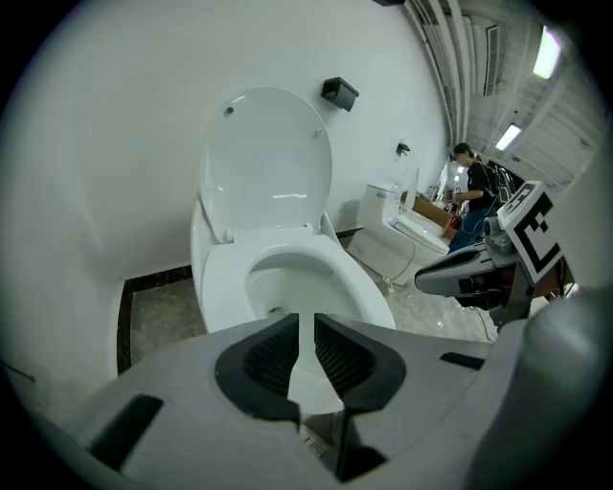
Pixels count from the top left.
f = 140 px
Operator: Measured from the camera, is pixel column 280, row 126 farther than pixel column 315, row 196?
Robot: no
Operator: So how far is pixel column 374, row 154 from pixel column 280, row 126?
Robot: 1076 millimeters
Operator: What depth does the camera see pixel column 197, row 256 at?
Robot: 258 millimeters
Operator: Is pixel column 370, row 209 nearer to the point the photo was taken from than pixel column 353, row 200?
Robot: yes
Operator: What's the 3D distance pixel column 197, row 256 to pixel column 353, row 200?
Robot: 1236 millimeters
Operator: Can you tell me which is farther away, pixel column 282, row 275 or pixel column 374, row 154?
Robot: pixel column 374, row 154
